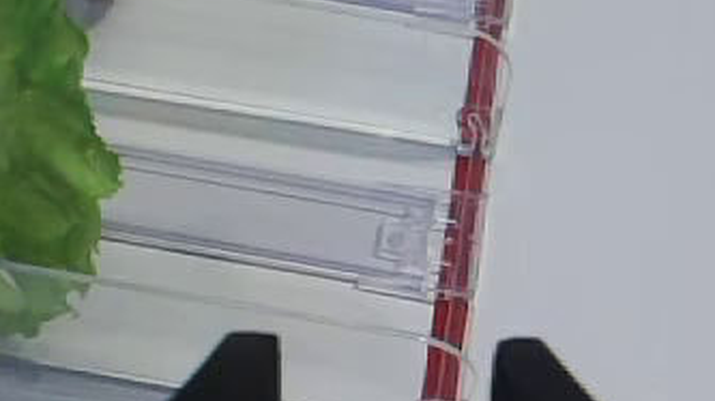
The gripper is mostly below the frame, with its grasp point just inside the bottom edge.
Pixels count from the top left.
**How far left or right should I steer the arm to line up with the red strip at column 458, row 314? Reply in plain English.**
Should be 20 mm to the right.

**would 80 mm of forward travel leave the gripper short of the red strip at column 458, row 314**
yes

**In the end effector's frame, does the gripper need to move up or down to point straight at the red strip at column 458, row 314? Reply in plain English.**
It's down.

